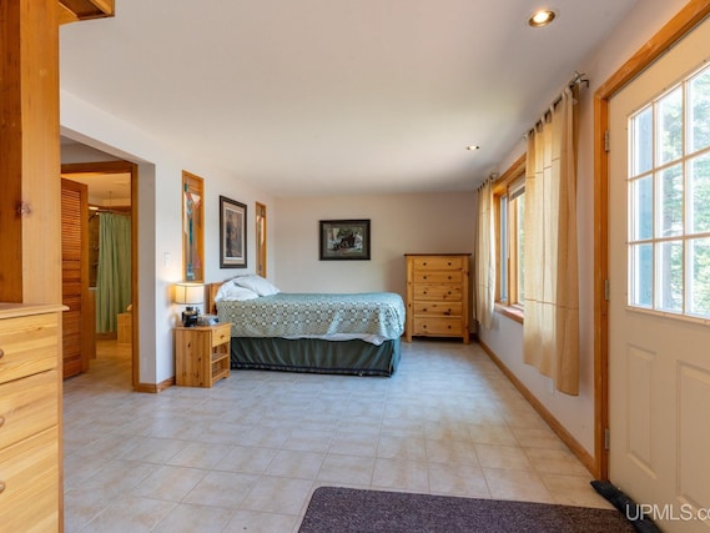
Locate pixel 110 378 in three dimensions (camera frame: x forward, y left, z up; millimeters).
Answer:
(3845, 2544, -1167)

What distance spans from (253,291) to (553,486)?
145 inches

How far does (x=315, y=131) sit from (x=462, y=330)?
3752mm

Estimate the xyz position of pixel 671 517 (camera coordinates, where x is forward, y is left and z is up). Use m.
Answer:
(1.56, -1.26, -1.00)

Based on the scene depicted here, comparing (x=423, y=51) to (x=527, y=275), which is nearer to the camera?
(x=423, y=51)

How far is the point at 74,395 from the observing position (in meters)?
3.32

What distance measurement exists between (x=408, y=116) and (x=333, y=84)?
0.78 m

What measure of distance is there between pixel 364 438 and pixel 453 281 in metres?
3.60

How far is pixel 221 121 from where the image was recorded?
3035 mm

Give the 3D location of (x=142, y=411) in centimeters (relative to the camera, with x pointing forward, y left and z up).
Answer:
(296, 170, -116)

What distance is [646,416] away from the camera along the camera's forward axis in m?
1.70

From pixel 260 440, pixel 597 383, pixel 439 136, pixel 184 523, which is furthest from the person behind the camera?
pixel 439 136

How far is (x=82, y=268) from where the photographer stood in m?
4.17

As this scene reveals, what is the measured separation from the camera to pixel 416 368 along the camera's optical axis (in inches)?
169

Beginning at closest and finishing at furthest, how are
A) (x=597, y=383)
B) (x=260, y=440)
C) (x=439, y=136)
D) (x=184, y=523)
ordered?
(x=184, y=523) < (x=597, y=383) < (x=260, y=440) < (x=439, y=136)

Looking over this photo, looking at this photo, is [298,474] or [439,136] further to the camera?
[439,136]

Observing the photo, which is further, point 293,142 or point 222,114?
point 293,142

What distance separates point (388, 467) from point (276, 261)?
4920 mm

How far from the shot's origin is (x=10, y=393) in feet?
3.62

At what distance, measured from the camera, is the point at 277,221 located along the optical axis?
6.65 meters

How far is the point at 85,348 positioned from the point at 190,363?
4.90 ft

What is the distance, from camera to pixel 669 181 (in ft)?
5.19

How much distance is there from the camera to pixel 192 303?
12.1 feet
